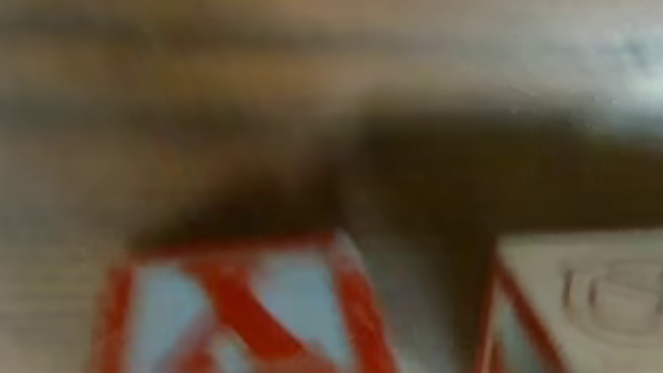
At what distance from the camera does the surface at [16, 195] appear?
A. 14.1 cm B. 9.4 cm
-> B
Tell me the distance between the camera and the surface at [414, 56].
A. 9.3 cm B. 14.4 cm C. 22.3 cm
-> A
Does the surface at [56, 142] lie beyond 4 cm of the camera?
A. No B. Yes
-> B
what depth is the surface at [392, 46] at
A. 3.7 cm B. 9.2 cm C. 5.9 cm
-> B
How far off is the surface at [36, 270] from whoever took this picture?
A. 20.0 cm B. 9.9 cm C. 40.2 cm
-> B
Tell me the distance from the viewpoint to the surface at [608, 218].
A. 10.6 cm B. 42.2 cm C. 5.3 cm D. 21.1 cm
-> A
